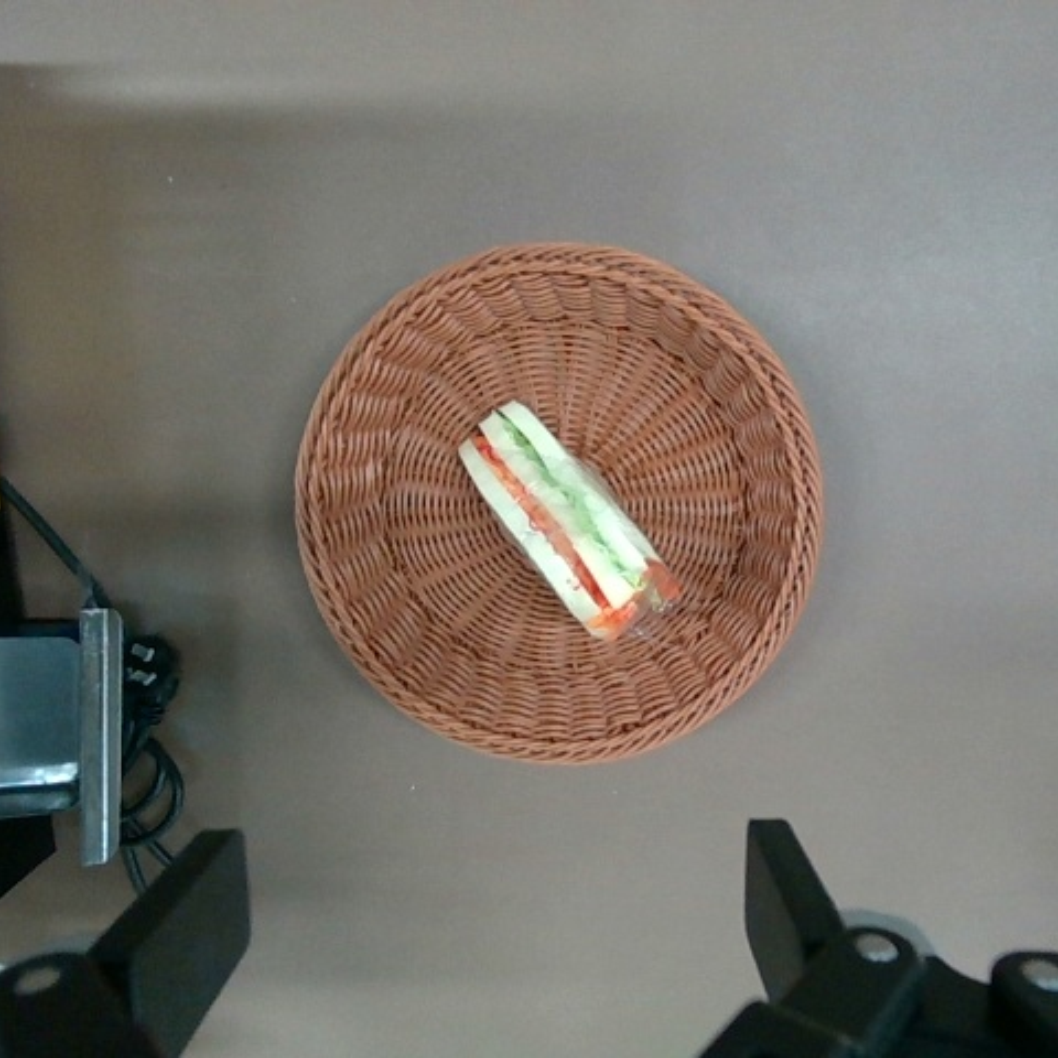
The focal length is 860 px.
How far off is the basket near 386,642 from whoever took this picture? About 19.8 inches.
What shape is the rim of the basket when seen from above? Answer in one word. Round
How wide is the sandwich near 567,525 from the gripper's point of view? About 2.1 inches.
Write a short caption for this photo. Wrapped sandwich in a wicker basket
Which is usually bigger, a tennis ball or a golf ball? A tennis ball
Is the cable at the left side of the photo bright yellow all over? No, the cable on the left is black.
